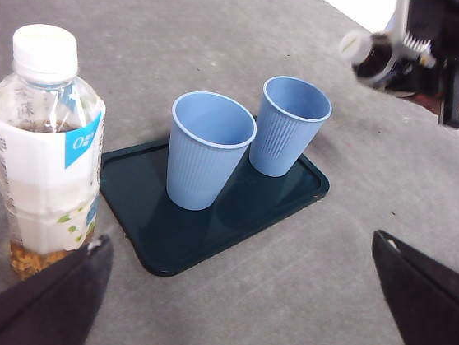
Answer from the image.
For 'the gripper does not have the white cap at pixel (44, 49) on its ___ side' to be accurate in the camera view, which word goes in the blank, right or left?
Right.
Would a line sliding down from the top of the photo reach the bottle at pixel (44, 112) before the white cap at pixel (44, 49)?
No.
